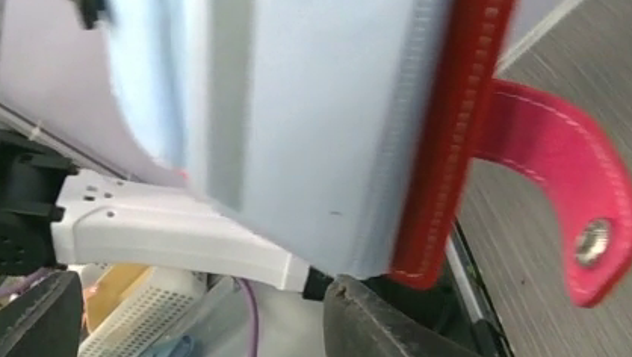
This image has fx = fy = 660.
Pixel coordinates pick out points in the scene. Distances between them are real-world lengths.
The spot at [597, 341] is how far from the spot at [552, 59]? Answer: 0.291 meters
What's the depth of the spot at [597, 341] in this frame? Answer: 0.459 meters
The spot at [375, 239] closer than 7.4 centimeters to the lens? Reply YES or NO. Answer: NO
